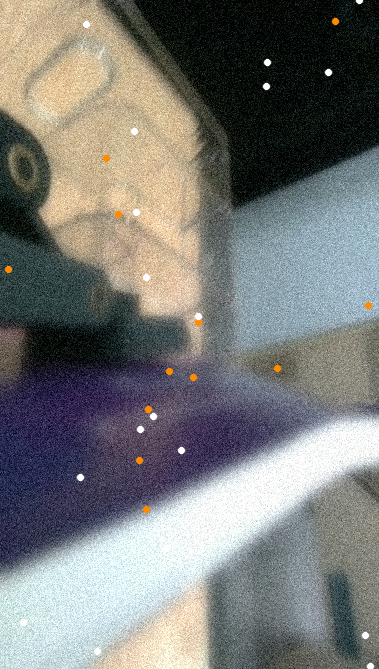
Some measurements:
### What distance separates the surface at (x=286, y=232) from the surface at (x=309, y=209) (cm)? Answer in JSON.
{"estimate_cm": 14}

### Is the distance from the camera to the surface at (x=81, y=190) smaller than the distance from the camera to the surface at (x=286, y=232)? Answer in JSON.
{"estimate": true}

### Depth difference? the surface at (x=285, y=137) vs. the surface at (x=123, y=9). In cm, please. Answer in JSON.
{"estimate_cm": 121}

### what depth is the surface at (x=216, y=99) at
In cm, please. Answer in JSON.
{"estimate_cm": 157}

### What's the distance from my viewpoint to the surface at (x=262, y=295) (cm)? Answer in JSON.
{"estimate_cm": 178}

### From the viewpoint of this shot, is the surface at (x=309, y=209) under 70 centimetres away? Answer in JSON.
{"estimate": false}

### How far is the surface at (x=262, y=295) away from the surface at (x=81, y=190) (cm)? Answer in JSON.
{"estimate_cm": 149}

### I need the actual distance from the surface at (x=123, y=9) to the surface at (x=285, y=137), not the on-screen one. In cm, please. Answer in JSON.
{"estimate_cm": 139}

